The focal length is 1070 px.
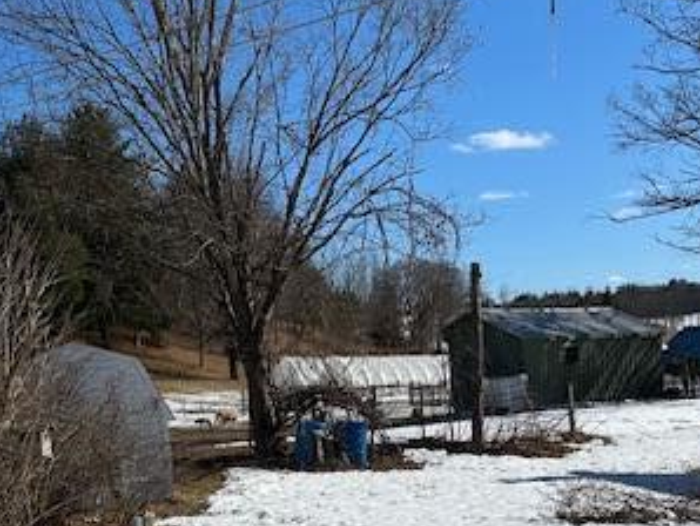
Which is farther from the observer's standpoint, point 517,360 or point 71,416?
point 517,360

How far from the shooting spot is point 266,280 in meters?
21.5

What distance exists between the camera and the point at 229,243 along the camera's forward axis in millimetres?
20692

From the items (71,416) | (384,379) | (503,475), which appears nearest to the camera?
(71,416)

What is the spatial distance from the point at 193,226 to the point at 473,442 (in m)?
7.10

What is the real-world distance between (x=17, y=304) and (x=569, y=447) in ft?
56.4

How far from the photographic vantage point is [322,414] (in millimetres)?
20882

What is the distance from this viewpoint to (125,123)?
2130 cm

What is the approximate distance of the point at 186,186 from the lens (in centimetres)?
2105

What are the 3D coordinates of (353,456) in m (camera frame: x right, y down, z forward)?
(0.07, 3.58, 19.54)

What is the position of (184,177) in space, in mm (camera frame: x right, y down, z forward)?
(-3254, -1663, 21080)

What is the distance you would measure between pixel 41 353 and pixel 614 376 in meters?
34.3

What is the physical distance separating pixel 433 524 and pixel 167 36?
40.1 feet

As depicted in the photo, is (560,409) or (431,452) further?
(560,409)

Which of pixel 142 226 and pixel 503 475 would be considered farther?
pixel 142 226

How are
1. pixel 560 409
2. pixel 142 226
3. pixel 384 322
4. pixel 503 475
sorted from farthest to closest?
pixel 384 322 > pixel 560 409 > pixel 142 226 > pixel 503 475

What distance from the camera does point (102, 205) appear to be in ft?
70.1

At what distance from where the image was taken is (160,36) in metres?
20.9

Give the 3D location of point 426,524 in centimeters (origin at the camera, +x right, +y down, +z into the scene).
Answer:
(88, 300, 1210)

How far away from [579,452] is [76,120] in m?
12.0

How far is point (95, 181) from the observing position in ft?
70.3

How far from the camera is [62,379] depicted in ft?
39.5

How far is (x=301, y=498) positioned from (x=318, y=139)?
343 inches
